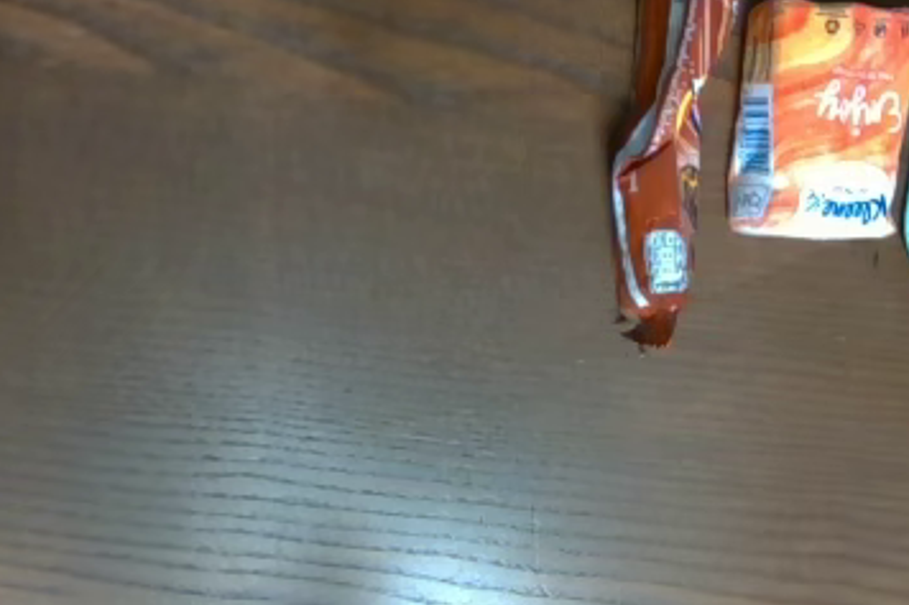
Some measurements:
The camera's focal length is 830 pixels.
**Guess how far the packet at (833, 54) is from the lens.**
~25.6cm

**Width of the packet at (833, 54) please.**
~5.2cm

